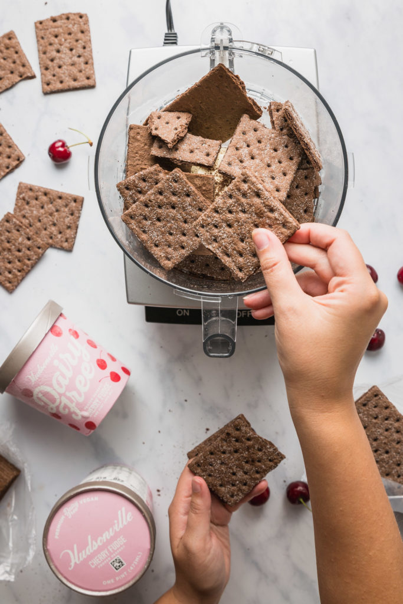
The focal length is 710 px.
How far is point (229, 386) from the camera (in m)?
0.67
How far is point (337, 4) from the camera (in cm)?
67.4
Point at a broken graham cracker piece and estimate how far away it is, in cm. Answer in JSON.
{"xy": [242, 222], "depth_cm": 52.5}
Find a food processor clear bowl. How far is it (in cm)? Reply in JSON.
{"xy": [259, 89], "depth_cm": 60.2}
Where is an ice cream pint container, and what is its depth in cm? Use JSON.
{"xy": [102, 532], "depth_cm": 59.0}
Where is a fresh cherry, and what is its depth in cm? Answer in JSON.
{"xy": [64, 148], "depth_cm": 66.9}
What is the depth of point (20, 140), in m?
0.68
